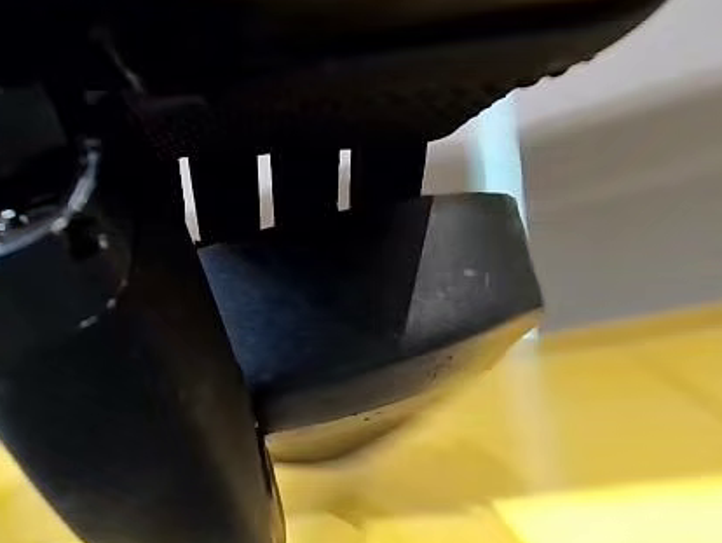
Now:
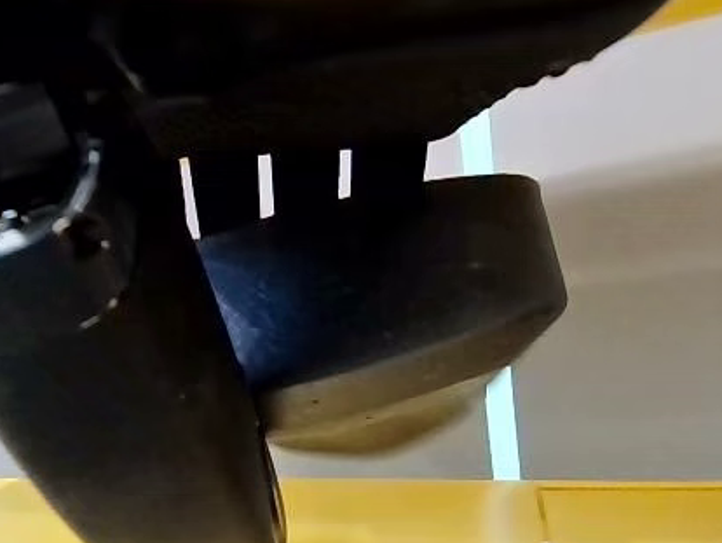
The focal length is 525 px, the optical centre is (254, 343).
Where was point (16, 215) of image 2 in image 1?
on the gripper
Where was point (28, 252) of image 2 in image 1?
on the gripper
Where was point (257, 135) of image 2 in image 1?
on the gripper
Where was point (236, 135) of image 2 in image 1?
on the gripper
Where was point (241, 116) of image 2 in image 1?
on the gripper
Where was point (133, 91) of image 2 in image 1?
on the gripper
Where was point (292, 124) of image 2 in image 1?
on the gripper
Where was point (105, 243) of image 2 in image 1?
on the gripper
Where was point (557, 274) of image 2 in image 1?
on the gripper
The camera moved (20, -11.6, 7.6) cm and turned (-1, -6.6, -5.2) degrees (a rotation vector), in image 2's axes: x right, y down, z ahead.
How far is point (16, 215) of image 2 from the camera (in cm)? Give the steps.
Match in image 1: it moves with the camera, so can't triangulate
Estimated depth ≈ 5.7 cm
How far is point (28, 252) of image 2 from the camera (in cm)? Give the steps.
Match in image 1: it moves with the camera, so can't triangulate
Estimated depth ≈ 5.2 cm
